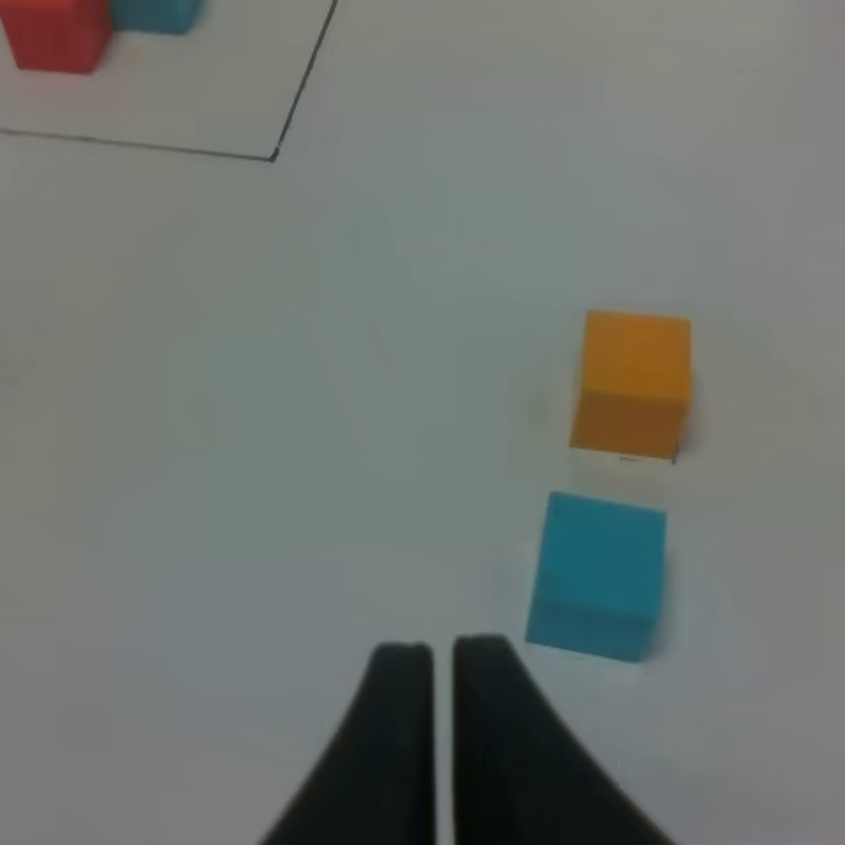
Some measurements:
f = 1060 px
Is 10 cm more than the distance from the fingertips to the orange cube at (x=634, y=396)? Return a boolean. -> false
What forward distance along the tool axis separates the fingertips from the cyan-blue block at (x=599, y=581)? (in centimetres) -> 20.5 cm from the fingertips.
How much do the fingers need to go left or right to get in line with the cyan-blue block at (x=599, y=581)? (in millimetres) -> From here, 65 mm to the right.
